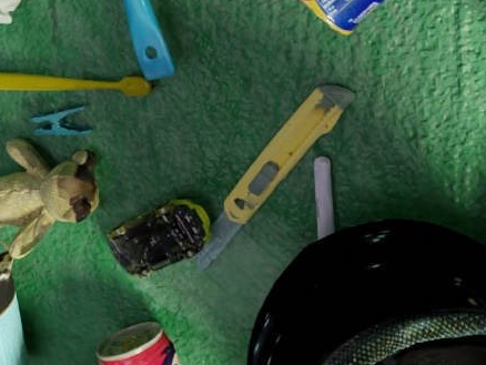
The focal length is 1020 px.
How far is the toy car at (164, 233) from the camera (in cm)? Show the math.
Edge pixels: (114, 257), (208, 215)
True size ≈ 8.5 cm
Size in pixels = sqrt((208 - 114)^2 + (257 - 215)^2) = 103 px
Distance = focal length * true size / size in pixels = 1020 * 8.5 / 103 = 84.2 cm
